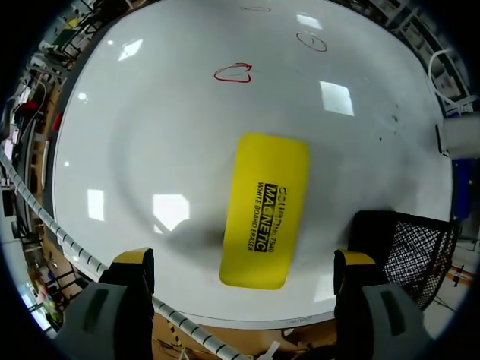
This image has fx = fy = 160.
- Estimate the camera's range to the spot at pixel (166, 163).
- Estimated at 13.1 cm.
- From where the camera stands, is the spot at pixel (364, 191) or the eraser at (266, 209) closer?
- Should be the eraser at (266, 209).
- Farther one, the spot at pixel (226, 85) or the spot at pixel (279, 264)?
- The spot at pixel (226, 85) sits farther back.
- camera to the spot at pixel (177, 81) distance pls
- The spot at pixel (177, 81) sits about 13.4 cm away.
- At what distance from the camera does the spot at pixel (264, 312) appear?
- About 12.1 cm from the camera.
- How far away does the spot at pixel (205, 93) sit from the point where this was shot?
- Depth: 13.2 cm.
